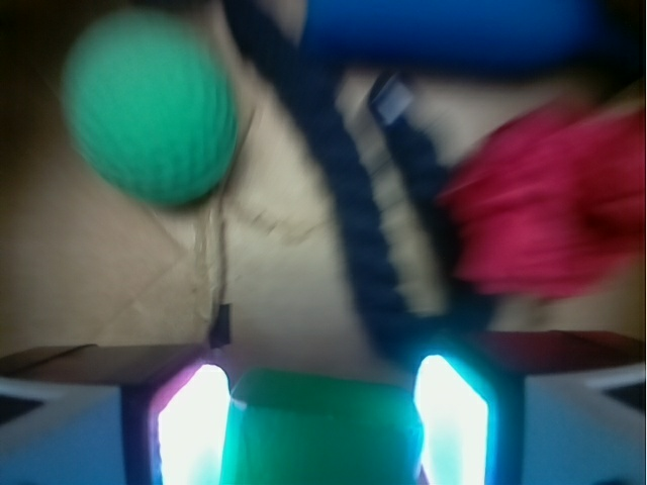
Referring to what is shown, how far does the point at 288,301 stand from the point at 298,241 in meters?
0.02

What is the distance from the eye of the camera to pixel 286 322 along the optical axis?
0.10 meters

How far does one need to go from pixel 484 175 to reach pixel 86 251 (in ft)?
0.36

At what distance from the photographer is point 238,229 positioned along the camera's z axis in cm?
10.0

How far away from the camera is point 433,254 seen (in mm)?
102

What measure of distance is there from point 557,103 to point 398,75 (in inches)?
2.13

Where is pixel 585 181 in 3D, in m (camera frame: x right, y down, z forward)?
(0.057, -0.014, 0.064)

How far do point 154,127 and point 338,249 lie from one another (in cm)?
5.9

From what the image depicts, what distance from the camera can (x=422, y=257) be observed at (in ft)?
0.33

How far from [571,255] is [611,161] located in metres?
0.02

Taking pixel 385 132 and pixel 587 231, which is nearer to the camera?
pixel 587 231

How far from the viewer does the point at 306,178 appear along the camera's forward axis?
0.10m

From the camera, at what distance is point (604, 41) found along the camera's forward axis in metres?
0.08

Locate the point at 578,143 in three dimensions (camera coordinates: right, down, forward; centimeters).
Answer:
(5.6, -2.1, 6.4)

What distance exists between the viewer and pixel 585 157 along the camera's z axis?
63mm

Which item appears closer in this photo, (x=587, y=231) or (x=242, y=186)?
(x=587, y=231)

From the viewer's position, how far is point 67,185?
9.8 centimetres

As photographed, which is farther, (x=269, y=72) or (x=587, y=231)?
(x=269, y=72)

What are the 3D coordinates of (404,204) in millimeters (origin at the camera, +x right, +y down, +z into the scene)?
(29, -13, 101)

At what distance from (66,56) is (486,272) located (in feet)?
0.44

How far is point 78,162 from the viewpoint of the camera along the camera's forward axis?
0.10 metres
